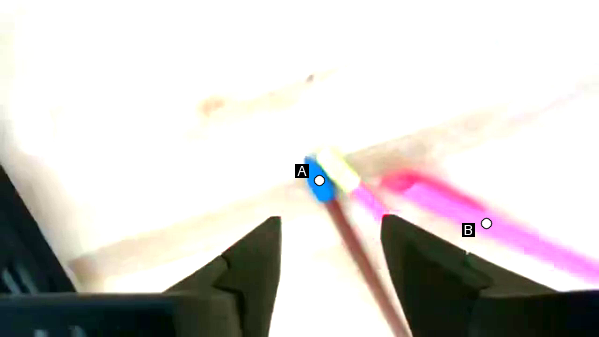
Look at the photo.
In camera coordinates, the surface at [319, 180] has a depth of 164 millimetres.
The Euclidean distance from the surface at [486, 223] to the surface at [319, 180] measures 87 millimetres.
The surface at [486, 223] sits 151 millimetres from the camera.
